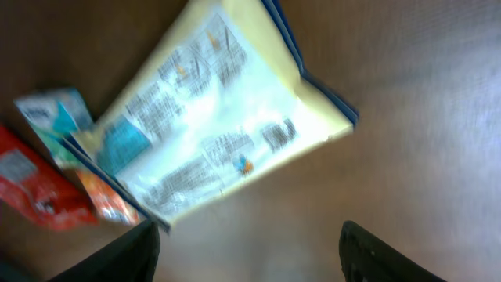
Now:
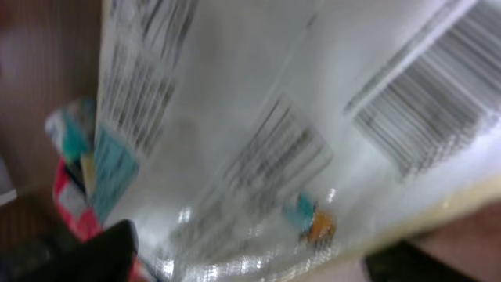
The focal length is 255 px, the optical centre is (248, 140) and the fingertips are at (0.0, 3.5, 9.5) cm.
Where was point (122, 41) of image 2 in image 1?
[158, 84]
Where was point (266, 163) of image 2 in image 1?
[226, 144]
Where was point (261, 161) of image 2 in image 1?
[224, 143]
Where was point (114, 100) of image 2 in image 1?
[142, 110]
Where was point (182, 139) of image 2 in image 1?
[184, 133]
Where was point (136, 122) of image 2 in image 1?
[156, 123]
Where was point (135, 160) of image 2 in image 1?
[151, 141]
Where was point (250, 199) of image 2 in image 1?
[217, 158]
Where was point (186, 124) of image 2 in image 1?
[188, 127]
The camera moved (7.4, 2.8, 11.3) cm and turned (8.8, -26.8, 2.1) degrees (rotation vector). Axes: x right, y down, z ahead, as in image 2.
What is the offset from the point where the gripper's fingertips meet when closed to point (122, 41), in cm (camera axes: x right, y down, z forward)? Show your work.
Same point in image 1: (158, 84)
Lens distortion: small
With the camera's turn undone = (158, 84) rotated by (-8.8, 26.8, -2.1) degrees = (281, 127)
Parallax in x = 281 - 122 = 159 px
Pixels from centre = 281 - 248 = 33 px
Depth = (focal length × move right - pixels from centre × move ahead) / parallax = (255 × 7.4 - 33 × 11.3) / 159 = (1887 - 372.9) / 159 = 1514.1 / 159 = 9.5 cm
Right of the camera = (x - centre x) × depth / focal length = (122 - 248) × 9.5 / 255 = -4.7 cm
Down from the camera = (y - centre y) × depth / focal length = (41 - 140) × 9.5 / 255 = -3.7 cm
From the fingertips = (right, down, depth) - fingertips = (-4.7, -3.7, 9.5) - (0.0, 3.5, 9.5) = (-4.7, -7.2, 0.0) cm
If I closed now, would that point be between the fingertips? no
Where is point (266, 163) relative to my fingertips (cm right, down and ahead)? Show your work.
Same point in image 1: (226, 144)
Lens distortion: small
With the camera's turn undone = (226, 144) rotated by (-8.8, 26.8, -2.1) degrees = (352, 185)
Parallax in x = 352 - 266 = 86 px
Pixels from centre = 352 - 248 = 104 px
Depth = (focal length × move right - pixels from centre × move ahead) / parallax = (255 × 7.4 - 104 × 11.3) / 86 = (1887 - 1175.2) / 86 = 711.8 / 86 = 8.3 cm
Right of the camera = (x - centre x) × depth / focal length = (266 - 248) × 8.3 / 255 = 0.6 cm
Down from the camera = (y - centre y) × depth / focal length = (163 - 140) × 8.3 / 255 = 0.7 cm
From the fingertips = (right, down, depth) - fingertips = (0.6, 0.7, 8.3) - (0.0, 3.5, 9.5) = (0.6, -2.8, -1.2) cm
If I closed now, would that point be between the fingertips? no
